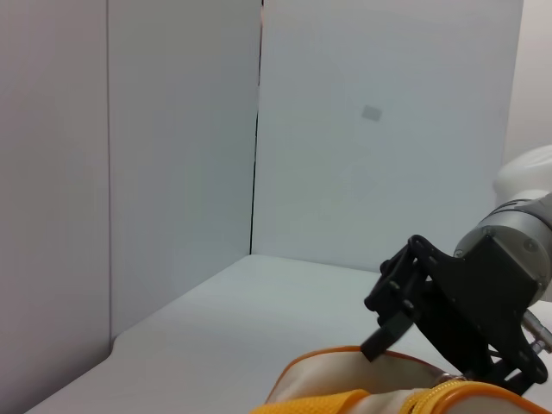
<question>In terms of distance to the camera, which is greater: the spot at pixel (291, 354) or the spot at pixel (461, 279)?</question>
<answer>The spot at pixel (291, 354).</answer>
<question>From the camera, how far is the spot at pixel (534, 36)? Round it.</question>
<answer>49 in.</answer>
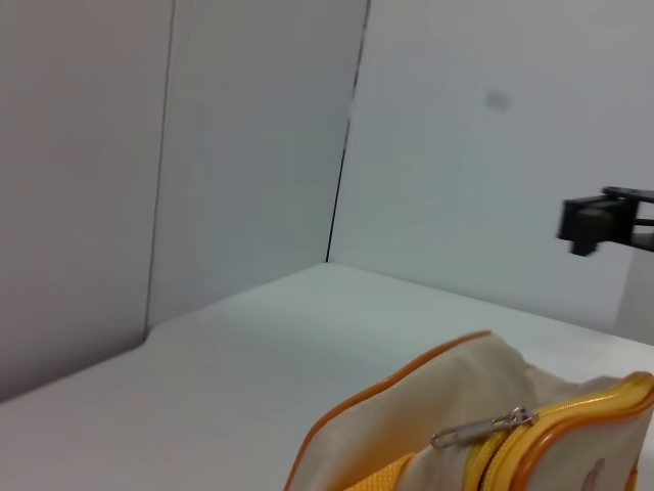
<question>In terms of distance to the camera, which is greater: the spot at pixel (454, 232) or the spot at pixel (75, 352)?</question>
<answer>The spot at pixel (454, 232).</answer>
<question>From the camera, how far is the spot at pixel (121, 74)? Round it.</question>
<answer>19 in.</answer>
